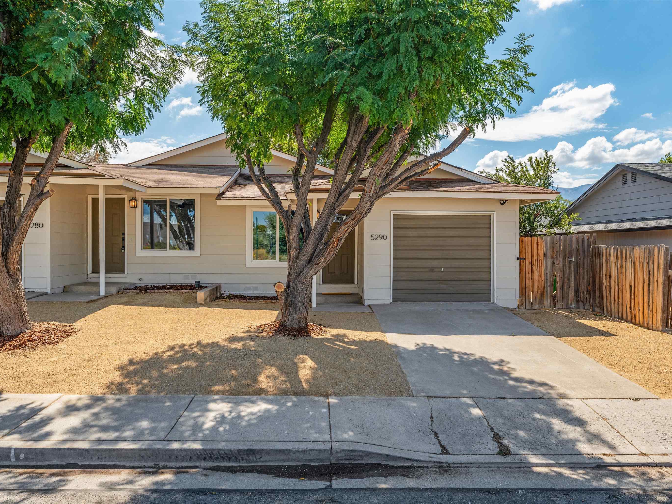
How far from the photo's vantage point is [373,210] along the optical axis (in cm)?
994

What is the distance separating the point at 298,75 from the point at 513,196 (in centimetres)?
623

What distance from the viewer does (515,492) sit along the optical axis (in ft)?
10.4

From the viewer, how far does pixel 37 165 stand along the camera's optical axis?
10.4 m

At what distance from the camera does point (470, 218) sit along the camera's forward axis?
10.4m

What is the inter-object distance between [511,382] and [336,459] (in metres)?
2.83

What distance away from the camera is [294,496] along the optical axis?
311cm

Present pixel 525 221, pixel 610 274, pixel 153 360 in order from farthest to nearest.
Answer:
pixel 525 221 → pixel 610 274 → pixel 153 360

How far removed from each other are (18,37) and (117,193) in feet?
20.0

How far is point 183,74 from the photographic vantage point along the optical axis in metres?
7.41

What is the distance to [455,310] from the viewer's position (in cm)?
939

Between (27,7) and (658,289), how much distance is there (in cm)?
1166

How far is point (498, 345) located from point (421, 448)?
3.76 m

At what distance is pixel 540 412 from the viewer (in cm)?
433

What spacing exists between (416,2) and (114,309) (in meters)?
8.29

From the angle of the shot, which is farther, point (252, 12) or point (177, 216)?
point (177, 216)

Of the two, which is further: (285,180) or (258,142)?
(285,180)

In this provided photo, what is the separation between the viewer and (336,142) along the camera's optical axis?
8.79 m

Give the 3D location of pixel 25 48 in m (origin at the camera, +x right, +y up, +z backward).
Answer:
(-4.07, 2.67, -5.25)

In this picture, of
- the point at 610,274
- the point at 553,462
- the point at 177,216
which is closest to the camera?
the point at 553,462

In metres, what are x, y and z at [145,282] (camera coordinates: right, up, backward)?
(-5.46, -0.87, -11.44)

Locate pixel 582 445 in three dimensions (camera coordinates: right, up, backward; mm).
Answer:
(2327, -1831, -3704)

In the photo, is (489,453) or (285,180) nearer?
(489,453)
